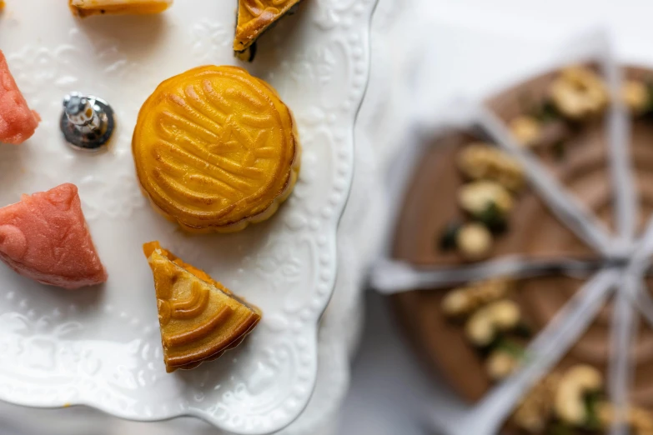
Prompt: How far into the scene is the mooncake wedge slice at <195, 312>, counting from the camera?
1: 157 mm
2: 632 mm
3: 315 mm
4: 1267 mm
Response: 3

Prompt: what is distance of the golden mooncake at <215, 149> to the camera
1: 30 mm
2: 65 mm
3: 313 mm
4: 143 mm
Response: 3

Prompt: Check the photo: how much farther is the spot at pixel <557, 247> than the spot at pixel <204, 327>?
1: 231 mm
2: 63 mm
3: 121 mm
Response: 3

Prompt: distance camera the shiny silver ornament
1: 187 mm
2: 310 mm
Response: 2

